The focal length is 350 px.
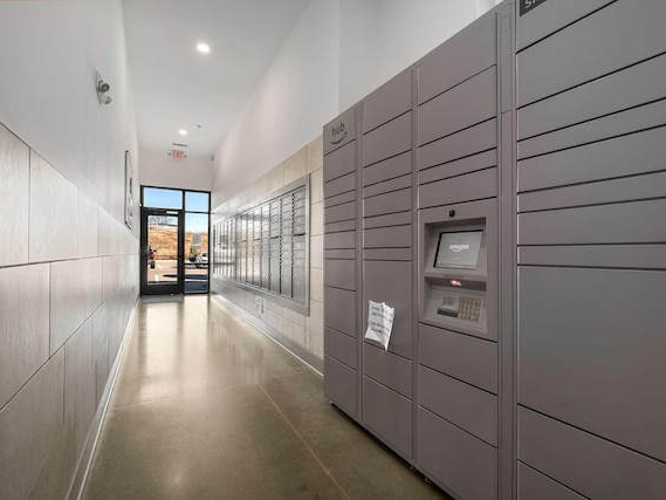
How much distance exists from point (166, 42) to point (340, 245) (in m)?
4.05

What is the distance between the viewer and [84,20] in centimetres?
185

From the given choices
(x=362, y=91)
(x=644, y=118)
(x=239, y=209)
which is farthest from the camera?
(x=239, y=209)

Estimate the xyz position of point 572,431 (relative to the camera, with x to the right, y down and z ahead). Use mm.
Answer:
(791, 598, 1167)

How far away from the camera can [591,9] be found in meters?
1.13

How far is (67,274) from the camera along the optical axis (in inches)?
57.3

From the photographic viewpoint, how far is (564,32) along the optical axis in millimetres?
1195

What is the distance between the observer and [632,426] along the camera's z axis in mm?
1033

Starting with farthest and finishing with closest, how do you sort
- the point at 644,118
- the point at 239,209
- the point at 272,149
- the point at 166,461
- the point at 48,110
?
the point at 239,209
the point at 272,149
the point at 166,461
the point at 48,110
the point at 644,118

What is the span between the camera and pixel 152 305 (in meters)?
7.63

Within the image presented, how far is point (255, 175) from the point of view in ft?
18.8

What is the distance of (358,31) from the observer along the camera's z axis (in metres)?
3.28

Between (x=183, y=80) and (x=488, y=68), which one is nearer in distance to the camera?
(x=488, y=68)

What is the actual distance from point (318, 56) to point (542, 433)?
3.66 metres

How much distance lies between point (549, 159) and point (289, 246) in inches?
125

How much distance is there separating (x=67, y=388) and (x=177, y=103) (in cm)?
620

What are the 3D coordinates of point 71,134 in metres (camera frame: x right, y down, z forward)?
(-1.21, -0.54, 1.62)

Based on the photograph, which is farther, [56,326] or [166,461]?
[166,461]

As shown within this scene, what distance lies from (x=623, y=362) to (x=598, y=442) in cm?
27

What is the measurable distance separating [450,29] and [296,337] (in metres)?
3.19

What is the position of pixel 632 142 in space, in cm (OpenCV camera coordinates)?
(88, -32, 104)

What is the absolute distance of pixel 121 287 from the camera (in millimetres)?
3956

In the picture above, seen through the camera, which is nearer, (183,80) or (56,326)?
(56,326)
